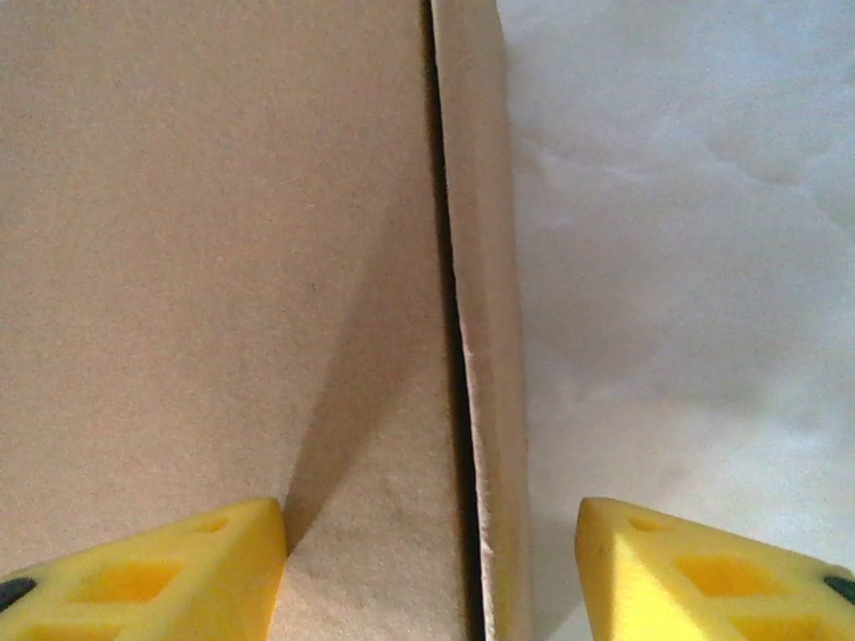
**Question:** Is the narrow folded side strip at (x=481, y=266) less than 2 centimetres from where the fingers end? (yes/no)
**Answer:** No

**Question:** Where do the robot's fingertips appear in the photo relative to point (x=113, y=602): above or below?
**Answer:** Above

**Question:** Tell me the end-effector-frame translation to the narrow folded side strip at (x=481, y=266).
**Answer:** 0.7 centimetres right, 4.6 centimetres up, 0.6 centimetres forward

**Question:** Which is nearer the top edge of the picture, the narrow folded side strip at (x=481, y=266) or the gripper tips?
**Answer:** The narrow folded side strip at (x=481, y=266)

